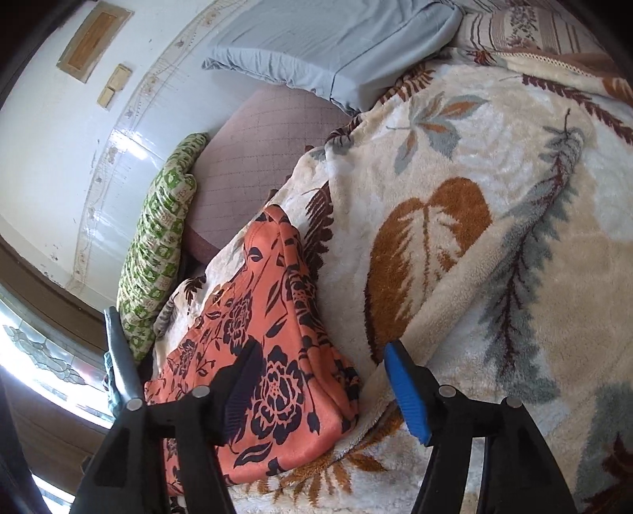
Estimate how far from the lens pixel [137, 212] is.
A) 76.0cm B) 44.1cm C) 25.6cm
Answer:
A)
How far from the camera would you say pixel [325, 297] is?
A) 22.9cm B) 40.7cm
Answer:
A)
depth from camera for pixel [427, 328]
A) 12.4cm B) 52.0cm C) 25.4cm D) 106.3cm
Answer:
A)
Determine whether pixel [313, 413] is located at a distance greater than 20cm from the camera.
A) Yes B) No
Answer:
B)
